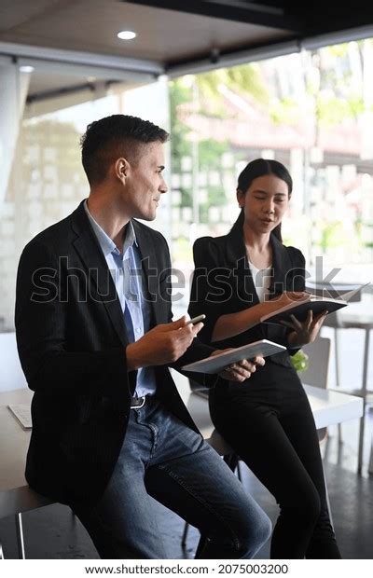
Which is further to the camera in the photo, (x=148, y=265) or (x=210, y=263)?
(x=210, y=263)

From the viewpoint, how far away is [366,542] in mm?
2850

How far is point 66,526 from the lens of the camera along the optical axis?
3014 millimetres

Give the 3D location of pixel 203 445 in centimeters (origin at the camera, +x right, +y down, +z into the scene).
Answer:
(5, 44, 198)

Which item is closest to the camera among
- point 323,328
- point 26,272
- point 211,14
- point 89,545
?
point 26,272

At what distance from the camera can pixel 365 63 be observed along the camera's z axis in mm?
4648

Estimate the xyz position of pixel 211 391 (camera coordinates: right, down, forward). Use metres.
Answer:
(0.08, 0.33, 2.26)

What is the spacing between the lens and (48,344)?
1.71 meters

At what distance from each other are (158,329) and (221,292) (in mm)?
762

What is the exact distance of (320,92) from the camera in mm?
4910

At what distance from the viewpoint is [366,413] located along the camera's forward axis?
4.60 meters

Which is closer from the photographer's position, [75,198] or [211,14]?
[211,14]

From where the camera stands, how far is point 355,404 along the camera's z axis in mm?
2410

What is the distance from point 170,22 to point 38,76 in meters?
1.21

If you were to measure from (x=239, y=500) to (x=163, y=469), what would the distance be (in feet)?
0.70

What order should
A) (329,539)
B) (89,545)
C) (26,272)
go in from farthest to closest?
1. (89,545)
2. (329,539)
3. (26,272)

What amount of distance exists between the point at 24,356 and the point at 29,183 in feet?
12.2

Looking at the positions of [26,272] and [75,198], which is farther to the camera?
[75,198]

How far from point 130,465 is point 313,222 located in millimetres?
3588

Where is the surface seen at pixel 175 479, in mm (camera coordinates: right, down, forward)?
(-28, 504, 1874)

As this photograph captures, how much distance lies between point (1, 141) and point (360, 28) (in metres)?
2.58

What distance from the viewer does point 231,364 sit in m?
1.99

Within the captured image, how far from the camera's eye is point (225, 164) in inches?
261
